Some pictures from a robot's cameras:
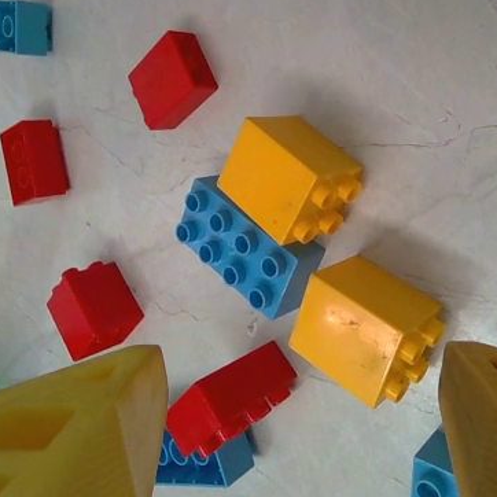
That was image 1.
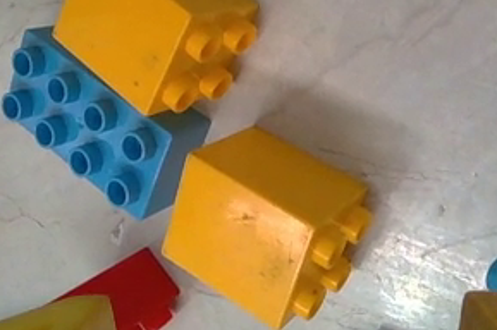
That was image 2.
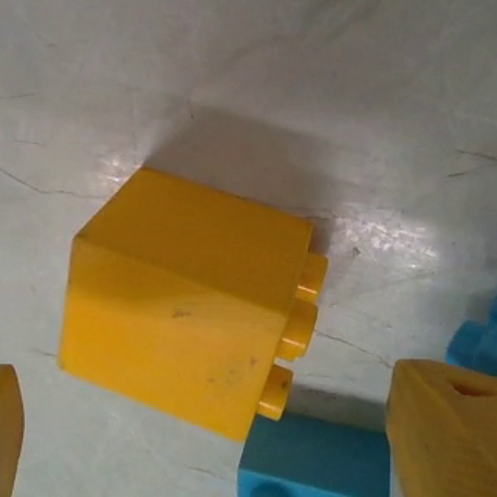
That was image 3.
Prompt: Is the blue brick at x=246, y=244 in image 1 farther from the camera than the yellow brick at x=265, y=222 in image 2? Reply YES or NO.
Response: YES

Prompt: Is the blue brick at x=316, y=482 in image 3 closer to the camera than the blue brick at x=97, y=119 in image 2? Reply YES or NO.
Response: YES

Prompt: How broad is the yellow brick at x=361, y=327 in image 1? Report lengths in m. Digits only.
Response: 0.051

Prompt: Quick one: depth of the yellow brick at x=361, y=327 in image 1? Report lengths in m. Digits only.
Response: 0.178

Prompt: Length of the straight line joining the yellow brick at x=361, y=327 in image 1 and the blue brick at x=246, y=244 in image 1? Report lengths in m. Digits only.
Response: 0.065

